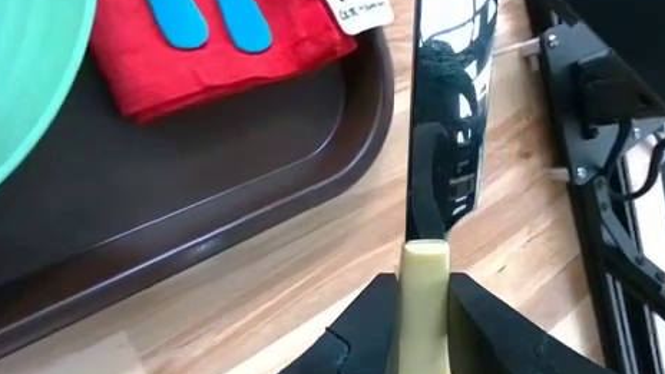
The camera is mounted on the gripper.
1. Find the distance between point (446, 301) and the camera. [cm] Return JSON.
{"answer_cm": 10}
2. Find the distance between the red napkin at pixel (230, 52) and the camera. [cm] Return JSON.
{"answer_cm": 23}
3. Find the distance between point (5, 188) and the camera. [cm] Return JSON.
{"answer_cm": 19}
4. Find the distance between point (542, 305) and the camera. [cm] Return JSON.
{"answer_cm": 38}
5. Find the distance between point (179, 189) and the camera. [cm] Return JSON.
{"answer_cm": 22}
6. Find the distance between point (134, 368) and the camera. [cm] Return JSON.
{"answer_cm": 21}
